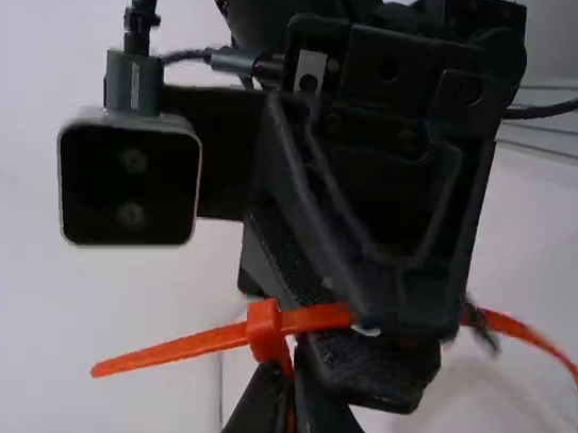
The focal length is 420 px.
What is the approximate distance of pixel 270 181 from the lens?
0.374 ft

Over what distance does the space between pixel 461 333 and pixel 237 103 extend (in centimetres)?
44.4

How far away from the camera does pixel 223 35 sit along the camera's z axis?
31.41 inches

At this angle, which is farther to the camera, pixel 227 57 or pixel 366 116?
pixel 227 57

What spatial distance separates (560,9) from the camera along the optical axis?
0.84 metres

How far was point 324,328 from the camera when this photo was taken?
0.08 meters

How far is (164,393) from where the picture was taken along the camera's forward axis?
0.69 metres

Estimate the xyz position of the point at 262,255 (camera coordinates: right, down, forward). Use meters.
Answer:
(-0.007, 0.011, 0.113)

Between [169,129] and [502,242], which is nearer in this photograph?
[169,129]

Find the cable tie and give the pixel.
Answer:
(308, 319)

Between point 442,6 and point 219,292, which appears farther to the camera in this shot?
point 219,292

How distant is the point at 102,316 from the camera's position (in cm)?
72.6

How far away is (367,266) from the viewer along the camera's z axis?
7.5 centimetres

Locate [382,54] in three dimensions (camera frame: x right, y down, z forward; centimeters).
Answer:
(2.8, -4.9, 12.4)

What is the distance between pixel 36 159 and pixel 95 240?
2.693 feet

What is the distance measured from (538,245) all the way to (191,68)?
2.178 ft

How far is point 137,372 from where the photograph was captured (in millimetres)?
684

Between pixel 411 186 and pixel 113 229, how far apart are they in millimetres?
94
